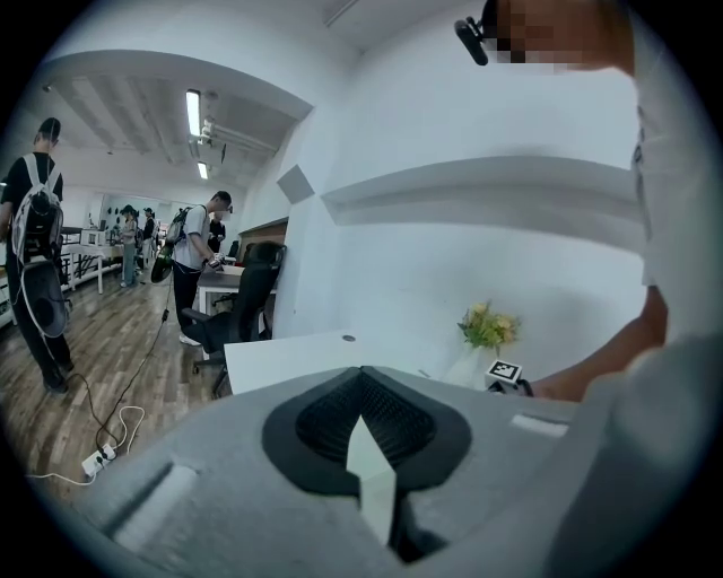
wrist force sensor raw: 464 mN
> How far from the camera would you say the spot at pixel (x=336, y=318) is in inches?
39.6 inches.
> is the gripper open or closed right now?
Can't tell for sure
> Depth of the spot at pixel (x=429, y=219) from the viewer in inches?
24.5 inches.
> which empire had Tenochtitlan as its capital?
The Aztec Empire
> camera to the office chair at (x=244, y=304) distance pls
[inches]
35.9 inches.
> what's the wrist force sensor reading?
The wrist force sensor reads 464 mN.
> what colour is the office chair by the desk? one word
Black
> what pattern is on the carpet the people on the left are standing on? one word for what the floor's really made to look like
Wood
